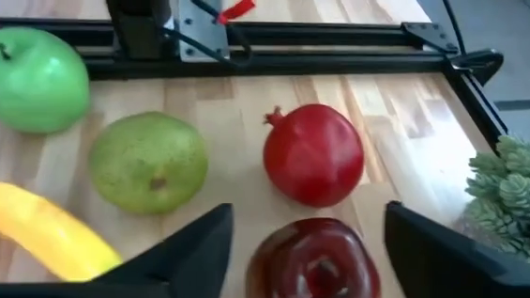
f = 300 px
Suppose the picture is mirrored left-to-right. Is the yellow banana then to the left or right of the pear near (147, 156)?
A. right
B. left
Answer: A. right
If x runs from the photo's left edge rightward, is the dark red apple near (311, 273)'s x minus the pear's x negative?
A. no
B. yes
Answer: A. no
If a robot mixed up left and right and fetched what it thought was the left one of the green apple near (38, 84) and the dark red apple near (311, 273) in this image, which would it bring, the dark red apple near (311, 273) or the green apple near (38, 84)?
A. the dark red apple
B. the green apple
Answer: A. the dark red apple
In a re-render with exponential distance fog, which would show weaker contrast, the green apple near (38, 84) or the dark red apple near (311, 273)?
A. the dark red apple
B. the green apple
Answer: B. the green apple
